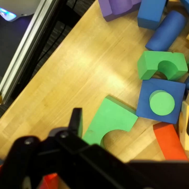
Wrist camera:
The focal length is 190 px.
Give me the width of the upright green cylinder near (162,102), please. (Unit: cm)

approx. 3.9 cm

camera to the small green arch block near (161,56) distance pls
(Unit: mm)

approx. 333 mm

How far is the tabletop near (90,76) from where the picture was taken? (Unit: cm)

approx. 41.7 cm

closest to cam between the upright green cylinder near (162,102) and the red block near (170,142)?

the upright green cylinder

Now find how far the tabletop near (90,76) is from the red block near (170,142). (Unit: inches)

approx. 8.2 in

